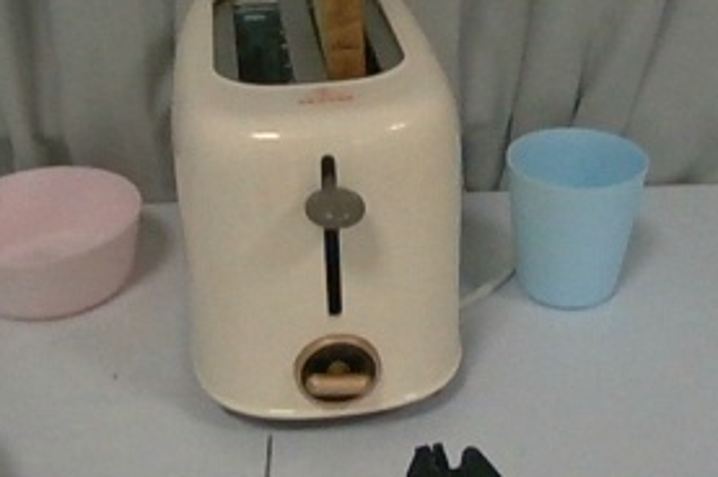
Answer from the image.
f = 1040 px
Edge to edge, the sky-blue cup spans 2.5 inches.
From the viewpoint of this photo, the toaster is 16.2 inches away.
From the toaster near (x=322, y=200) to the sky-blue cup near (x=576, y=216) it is 6.7 inches.
